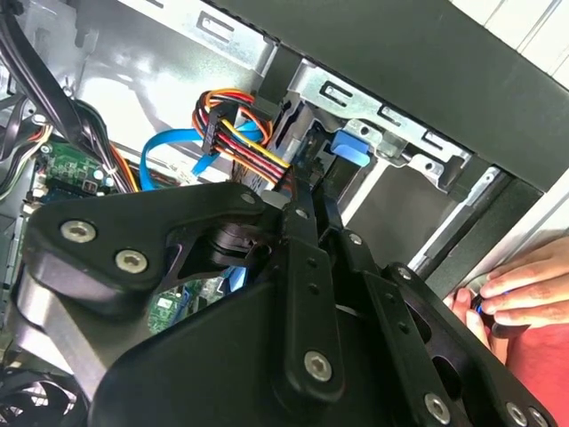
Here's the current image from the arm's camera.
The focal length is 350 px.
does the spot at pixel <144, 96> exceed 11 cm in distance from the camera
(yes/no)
yes
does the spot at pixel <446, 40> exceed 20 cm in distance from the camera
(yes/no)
no
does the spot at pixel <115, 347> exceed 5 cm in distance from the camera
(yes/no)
yes
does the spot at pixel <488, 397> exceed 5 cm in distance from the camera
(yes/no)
yes
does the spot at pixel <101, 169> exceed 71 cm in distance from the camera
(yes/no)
no
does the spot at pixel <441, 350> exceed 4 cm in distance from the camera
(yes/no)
yes
